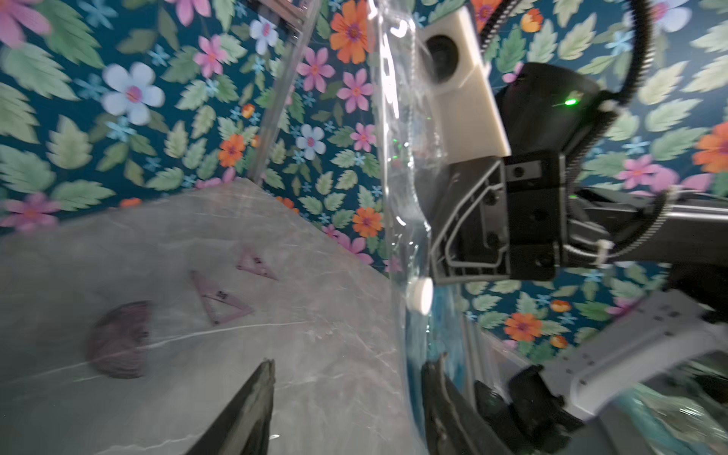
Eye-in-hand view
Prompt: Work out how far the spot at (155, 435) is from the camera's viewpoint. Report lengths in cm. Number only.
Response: 25.7

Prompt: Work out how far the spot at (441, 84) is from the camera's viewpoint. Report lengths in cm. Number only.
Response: 13.8

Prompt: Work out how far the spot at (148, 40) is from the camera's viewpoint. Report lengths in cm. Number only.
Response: 37.5

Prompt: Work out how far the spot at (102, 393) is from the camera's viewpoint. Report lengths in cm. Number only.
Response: 26.2

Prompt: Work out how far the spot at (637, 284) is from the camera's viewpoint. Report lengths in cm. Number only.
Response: 61.7

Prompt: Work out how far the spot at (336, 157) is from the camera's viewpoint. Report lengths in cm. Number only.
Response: 72.4

